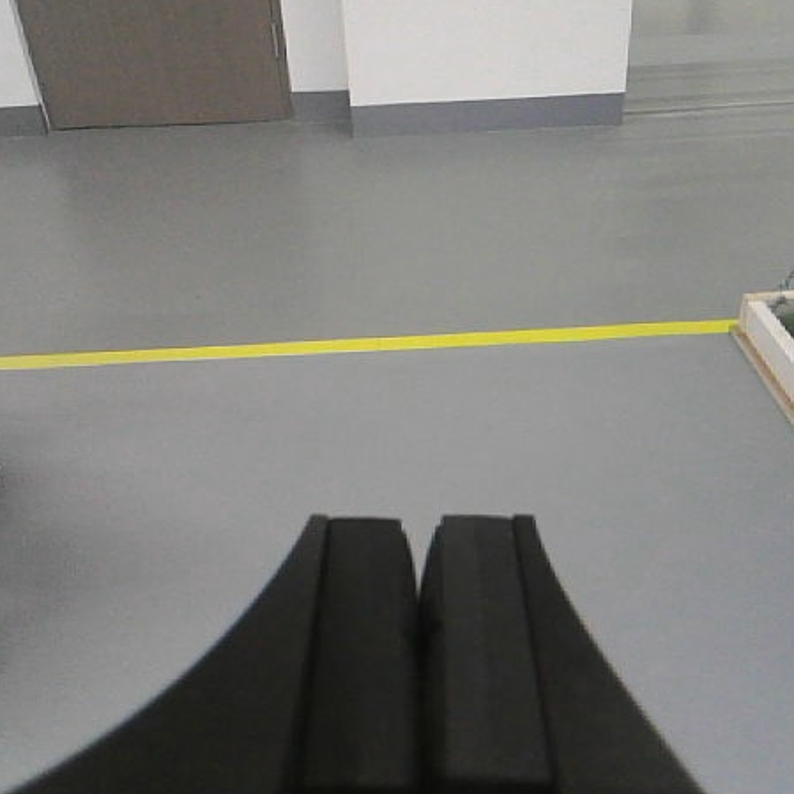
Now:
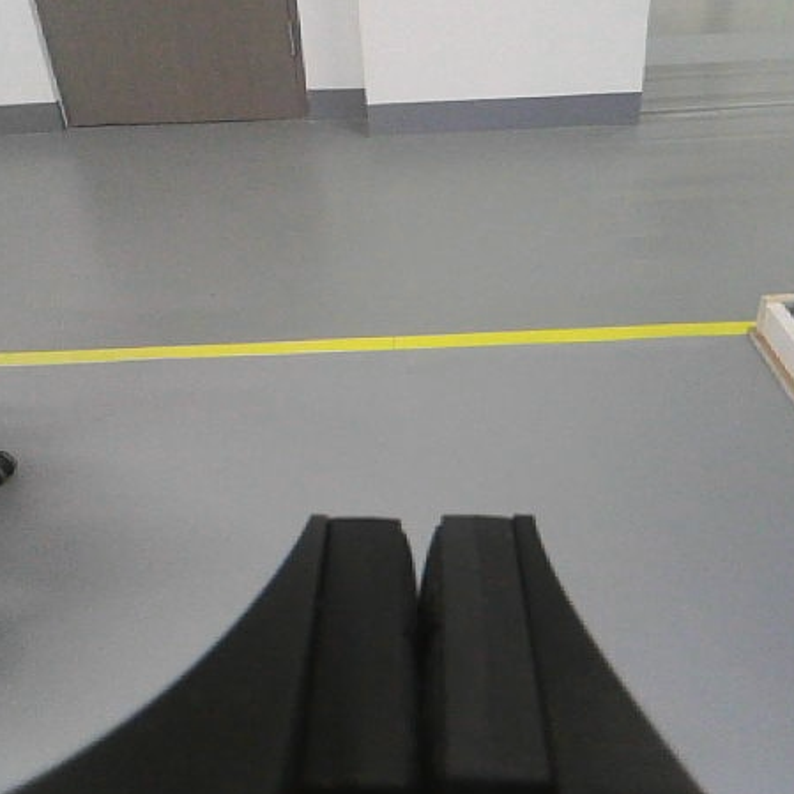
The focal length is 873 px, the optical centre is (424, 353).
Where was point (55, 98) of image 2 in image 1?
[37, 101]
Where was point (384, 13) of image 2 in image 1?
[367, 14]
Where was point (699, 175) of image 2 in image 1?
[682, 175]
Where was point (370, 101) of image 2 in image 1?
[354, 103]
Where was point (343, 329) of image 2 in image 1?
[328, 331]
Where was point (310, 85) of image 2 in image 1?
[294, 87]
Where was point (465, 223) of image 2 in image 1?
[450, 224]
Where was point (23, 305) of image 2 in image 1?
[6, 309]
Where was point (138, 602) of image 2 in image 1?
[123, 606]
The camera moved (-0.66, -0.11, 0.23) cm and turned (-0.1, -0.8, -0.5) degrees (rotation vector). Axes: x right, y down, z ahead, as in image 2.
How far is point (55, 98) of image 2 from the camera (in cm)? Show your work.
Same point in image 1: (37, 101)
Lens distortion: small
Corrected for the turn = (37, 101) rotated by (0.1, 0.8, 0.5) degrees = (54, 98)
Shift in x = 54 - 55 = -1 px, too small to triangulate
Depth by eye ≈ 333.7 cm
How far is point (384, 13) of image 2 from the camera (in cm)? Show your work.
Same point in image 1: (367, 14)
Lens distortion: small
Corrected for the turn = (367, 14) rotated by (0.1, 0.8, 0.5) degrees = (382, 12)
Shift in x = 382 - 384 = -2 px, too small to triangulate
Depth by eye ≈ 294.6 cm
